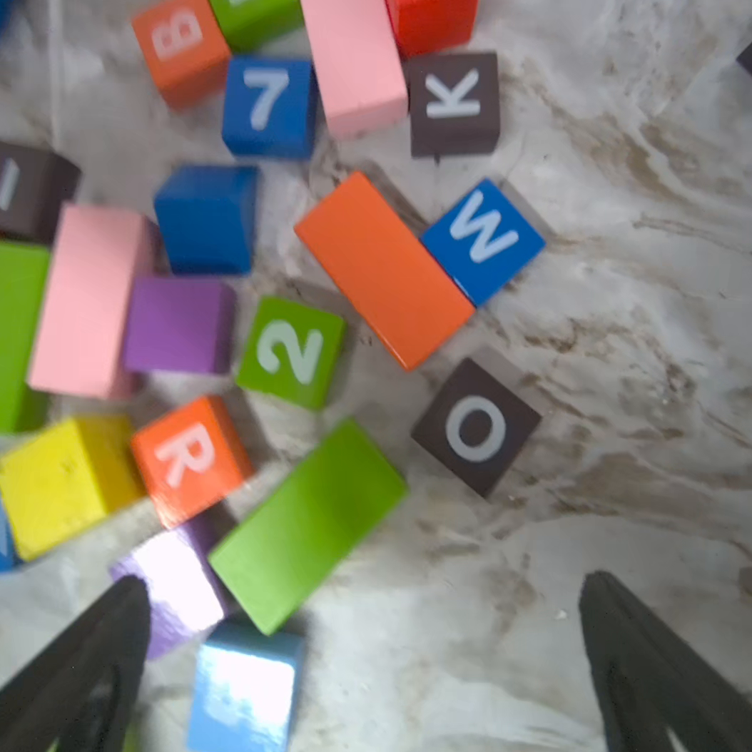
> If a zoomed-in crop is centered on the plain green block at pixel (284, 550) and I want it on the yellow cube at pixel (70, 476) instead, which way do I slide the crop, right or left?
Left
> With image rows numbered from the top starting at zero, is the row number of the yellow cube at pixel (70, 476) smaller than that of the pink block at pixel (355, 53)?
No
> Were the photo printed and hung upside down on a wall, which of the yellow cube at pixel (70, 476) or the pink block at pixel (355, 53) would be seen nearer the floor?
The pink block
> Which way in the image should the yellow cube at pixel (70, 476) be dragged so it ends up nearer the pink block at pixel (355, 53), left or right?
Right
